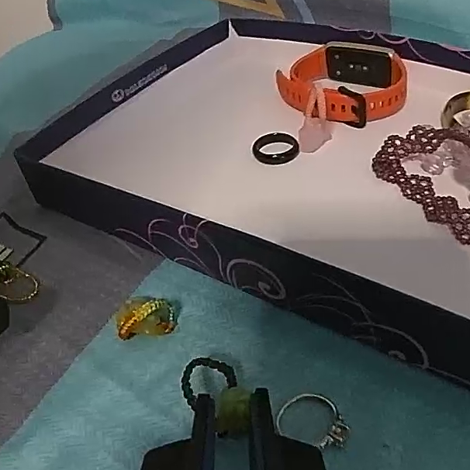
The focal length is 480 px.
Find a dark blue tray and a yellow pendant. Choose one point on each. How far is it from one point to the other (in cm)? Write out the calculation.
Dark blue tray: pixel (348, 297), depth ≈ 13.1 cm
Yellow pendant: pixel (143, 318), depth ≈ 15.6 cm
Offset in the image plane ≈ 6.3 cm
Depth offset = 15.6 − 13.1 = 2.5 cm
Straight-line distance = √(offset in the image plane² + depth offset²) = √(6.3² + 2.5²) = 6.8 cm
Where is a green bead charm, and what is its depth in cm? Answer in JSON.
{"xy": [233, 410], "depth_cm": 13.3}
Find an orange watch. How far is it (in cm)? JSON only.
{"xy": [342, 71], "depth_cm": 25.3}
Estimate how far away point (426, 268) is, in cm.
15.9
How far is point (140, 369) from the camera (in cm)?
15.4
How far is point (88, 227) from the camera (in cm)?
20.7
